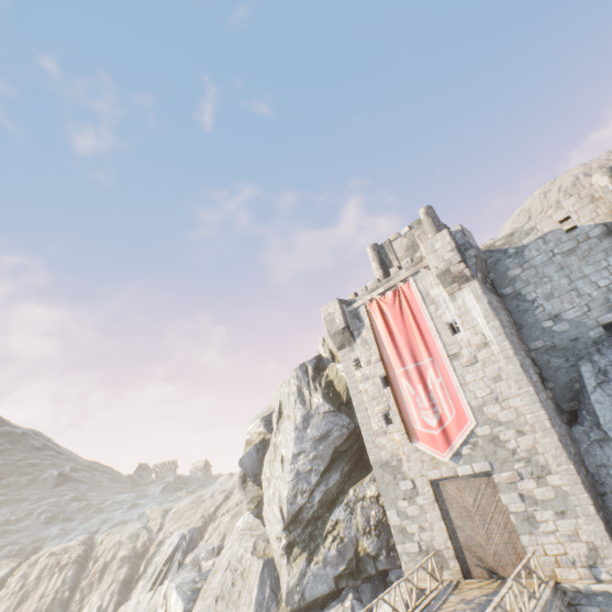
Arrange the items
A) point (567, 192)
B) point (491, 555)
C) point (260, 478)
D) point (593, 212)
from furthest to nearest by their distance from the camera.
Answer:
point (567, 192), point (260, 478), point (593, 212), point (491, 555)

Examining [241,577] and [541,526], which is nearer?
[541,526]

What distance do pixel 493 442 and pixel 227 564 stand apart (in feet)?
78.4

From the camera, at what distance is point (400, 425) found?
18.3 m

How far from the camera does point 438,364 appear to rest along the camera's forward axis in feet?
56.6

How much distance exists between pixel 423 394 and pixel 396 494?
213 inches

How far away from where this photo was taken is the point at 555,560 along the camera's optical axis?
13.3 m

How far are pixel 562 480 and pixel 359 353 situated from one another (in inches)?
413

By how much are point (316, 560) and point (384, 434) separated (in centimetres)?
884

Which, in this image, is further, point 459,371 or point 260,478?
point 260,478

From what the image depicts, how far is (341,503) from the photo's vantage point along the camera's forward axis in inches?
827

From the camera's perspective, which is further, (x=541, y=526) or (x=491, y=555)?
(x=491, y=555)

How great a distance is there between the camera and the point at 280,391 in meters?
30.2

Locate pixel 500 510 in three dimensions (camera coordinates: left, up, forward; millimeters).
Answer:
(-8195, -8608, 14922)

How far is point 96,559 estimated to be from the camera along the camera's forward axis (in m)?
47.4

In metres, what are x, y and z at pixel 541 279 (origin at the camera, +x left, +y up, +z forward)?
(-11.61, 1.29, 17.34)

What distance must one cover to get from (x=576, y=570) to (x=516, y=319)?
10.3m

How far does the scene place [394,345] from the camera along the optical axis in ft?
61.8

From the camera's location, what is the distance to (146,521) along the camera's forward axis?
59851mm

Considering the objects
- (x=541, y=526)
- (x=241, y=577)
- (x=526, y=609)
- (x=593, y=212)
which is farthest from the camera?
(x=241, y=577)

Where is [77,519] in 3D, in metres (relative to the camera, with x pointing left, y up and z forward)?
(43.46, -40.61, 67.46)

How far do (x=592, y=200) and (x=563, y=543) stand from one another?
14.6 meters

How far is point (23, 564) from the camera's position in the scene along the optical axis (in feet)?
159
